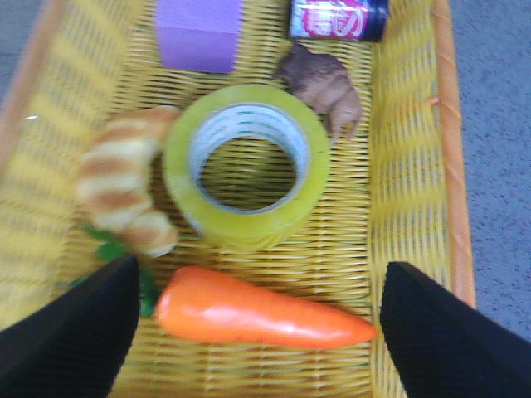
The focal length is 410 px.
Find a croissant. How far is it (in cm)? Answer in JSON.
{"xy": [113, 178], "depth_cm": 27.1}
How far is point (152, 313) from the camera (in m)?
0.26
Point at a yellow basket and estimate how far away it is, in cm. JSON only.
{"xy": [393, 202], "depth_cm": 29.6}
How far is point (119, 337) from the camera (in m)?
0.10
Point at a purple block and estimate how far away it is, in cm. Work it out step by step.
Location: (197, 31)
Edge pixels: (157, 36), (238, 36)
Apparent span = 238 − 157 = 81 px
Physical span ≈ 6.0 cm
Distance = focal length × physical span ÷ apparent span = 410 × 6.0 ÷ 81 = 30.4 cm
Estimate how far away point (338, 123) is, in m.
0.32
